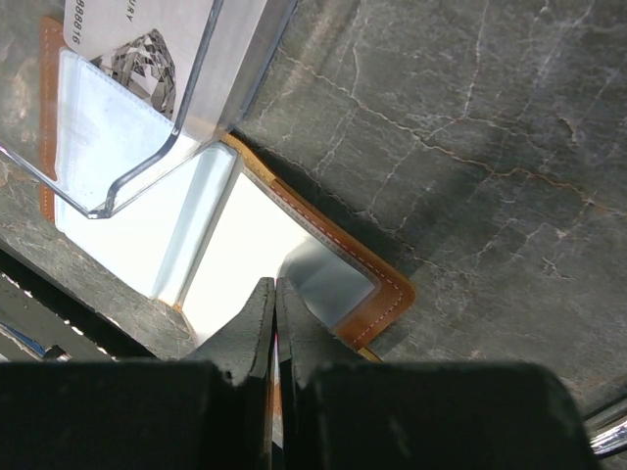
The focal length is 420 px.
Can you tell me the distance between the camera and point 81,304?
10.05 inches

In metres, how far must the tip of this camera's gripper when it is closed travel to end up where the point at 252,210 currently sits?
0.03

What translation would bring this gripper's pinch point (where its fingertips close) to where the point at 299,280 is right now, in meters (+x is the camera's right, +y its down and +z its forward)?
(0.008, -0.001, 0.007)

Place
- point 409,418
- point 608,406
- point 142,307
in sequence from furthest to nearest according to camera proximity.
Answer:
point 142,307 → point 608,406 → point 409,418

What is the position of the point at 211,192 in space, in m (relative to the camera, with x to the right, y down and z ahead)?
(-0.038, -0.016, 0.154)

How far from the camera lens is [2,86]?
17.2 centimetres

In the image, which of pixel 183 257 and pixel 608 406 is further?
pixel 183 257

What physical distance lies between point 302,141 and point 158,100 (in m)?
0.05

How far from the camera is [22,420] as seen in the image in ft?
0.10

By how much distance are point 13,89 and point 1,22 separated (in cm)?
2.7

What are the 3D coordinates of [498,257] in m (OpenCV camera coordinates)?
(0.055, 0.007, 0.131)

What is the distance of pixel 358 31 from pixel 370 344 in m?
0.11

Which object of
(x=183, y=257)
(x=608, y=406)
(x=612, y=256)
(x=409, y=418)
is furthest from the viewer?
(x=183, y=257)

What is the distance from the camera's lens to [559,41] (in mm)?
99

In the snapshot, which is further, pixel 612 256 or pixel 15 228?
pixel 15 228

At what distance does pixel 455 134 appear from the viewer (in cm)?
11.7

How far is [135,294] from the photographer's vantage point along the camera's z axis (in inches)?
8.52

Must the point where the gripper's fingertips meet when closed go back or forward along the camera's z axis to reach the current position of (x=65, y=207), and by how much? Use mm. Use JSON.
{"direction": "forward", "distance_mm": 46}

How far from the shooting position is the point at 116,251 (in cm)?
19.4

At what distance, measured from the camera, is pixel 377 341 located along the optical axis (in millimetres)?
168

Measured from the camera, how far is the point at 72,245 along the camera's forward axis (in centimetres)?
21.5

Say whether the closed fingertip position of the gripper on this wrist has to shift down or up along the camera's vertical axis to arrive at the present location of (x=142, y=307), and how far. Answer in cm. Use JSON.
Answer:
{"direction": "down", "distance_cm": 2.2}

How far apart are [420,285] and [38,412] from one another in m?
0.13

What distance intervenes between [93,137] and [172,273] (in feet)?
0.22

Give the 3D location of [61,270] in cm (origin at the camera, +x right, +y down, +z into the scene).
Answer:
(-14.6, 2.1, 23.3)

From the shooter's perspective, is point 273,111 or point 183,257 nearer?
point 273,111

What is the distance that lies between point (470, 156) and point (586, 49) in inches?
1.32
